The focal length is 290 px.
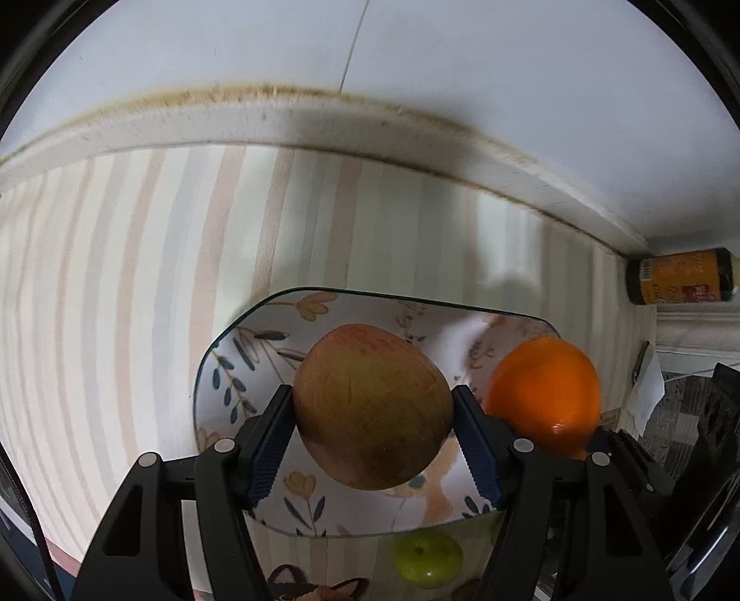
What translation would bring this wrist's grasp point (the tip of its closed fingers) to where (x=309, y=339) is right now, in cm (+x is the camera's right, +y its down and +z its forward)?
(-3.5, -2.1, 2.6)

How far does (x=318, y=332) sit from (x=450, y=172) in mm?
145

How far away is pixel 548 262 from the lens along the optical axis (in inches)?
8.51

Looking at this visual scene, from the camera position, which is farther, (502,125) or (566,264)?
(566,264)

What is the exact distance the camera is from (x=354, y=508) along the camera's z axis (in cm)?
15.8

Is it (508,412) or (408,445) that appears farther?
(508,412)

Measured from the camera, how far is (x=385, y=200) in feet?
0.58

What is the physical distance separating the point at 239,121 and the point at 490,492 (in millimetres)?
214

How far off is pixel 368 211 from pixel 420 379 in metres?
0.12

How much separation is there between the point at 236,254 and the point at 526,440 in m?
0.17

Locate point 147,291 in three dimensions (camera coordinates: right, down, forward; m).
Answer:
(-0.143, -0.015, 0.139)

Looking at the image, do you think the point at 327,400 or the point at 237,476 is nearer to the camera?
the point at 237,476

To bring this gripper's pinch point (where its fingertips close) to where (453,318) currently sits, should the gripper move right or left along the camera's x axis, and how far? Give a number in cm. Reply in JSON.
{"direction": "right", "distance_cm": 4.8}

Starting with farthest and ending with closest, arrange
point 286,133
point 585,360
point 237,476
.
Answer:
point 286,133
point 585,360
point 237,476

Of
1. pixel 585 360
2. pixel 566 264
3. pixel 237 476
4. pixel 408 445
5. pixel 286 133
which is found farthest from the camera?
pixel 566 264

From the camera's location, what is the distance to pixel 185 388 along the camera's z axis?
0.15 metres

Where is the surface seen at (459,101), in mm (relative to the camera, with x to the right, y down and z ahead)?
(49, -120, 122)

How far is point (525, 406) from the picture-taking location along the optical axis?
0.13 metres

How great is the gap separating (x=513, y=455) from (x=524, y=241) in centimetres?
19.3

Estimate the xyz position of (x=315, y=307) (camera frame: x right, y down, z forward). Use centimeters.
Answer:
(-3.0, -0.4, 14.6)

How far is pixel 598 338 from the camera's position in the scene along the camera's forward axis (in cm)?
24.0

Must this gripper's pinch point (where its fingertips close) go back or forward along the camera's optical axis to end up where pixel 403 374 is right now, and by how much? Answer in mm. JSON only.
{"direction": "back", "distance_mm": 33}

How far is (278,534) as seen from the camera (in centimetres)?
15.8

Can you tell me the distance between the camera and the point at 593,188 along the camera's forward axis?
0.552 feet

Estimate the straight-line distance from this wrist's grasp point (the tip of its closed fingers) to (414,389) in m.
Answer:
0.04

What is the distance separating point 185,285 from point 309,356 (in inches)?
4.07

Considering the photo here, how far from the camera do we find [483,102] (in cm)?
11.7
